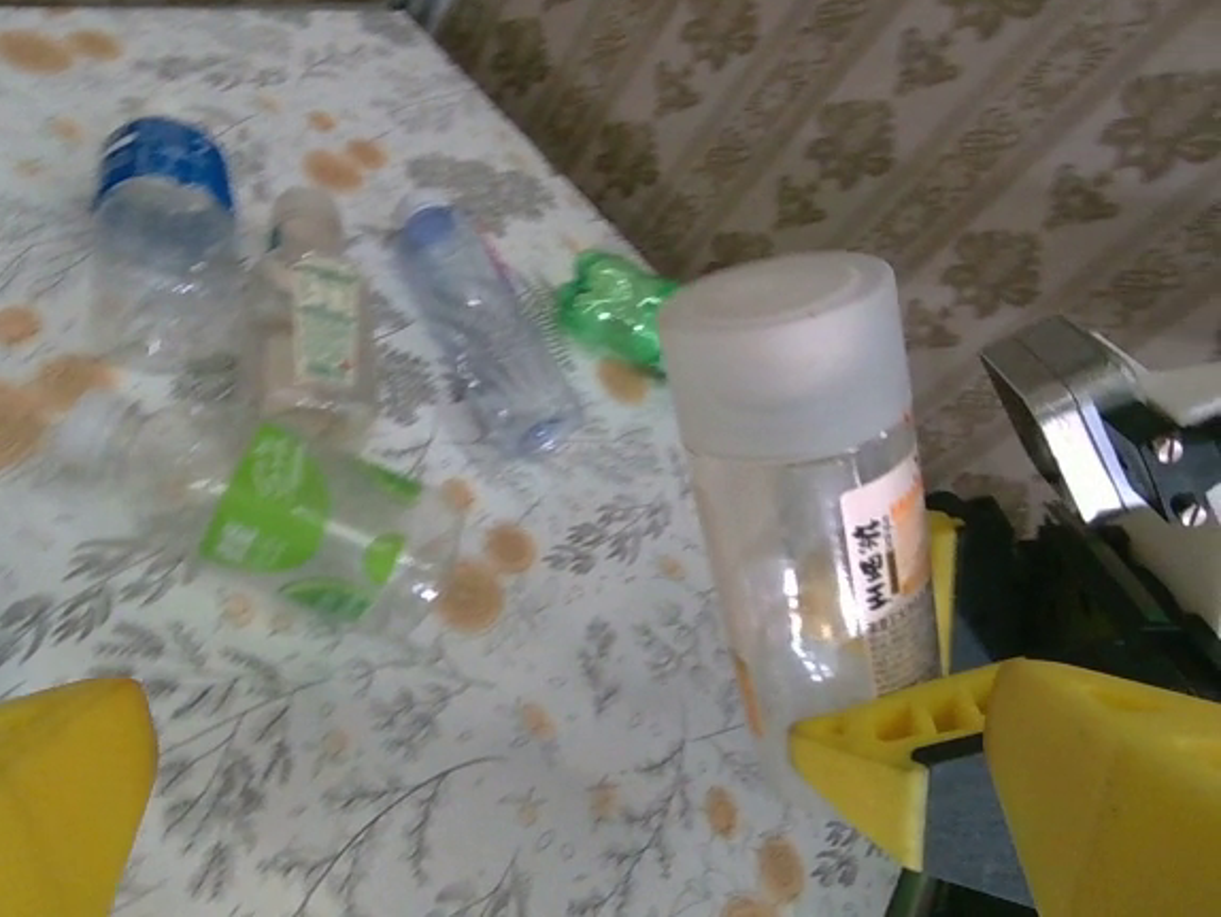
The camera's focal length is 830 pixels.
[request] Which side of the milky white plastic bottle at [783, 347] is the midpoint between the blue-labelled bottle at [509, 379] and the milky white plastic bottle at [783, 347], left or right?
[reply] Left
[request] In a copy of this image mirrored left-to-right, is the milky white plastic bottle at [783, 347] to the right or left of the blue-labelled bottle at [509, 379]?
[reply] Left
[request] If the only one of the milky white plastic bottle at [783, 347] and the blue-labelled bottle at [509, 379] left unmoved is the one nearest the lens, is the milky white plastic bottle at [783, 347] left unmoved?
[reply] Yes
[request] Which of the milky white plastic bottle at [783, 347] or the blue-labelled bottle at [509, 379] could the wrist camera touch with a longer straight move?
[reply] The blue-labelled bottle
